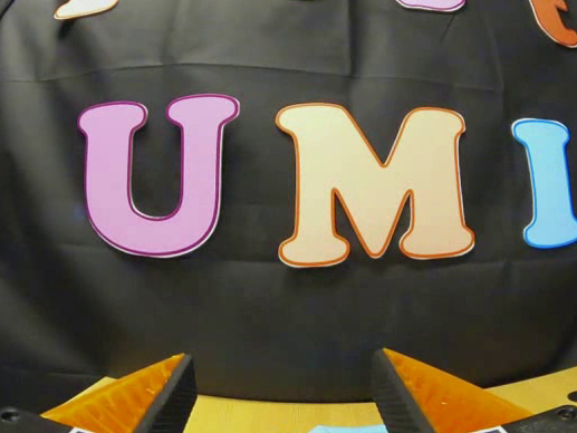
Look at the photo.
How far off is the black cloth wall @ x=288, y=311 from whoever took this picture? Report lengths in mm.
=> Roughly 559 millimetres from the viewpoint.
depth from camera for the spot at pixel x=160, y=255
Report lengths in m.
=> 0.557 metres from the camera.
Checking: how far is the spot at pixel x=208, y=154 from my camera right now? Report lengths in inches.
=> Depth: 21.9 inches.
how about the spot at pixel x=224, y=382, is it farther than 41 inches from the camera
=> no
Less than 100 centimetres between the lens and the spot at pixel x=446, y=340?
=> yes
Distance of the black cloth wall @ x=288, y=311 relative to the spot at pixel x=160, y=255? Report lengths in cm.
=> Approximately 23.4 centimetres.
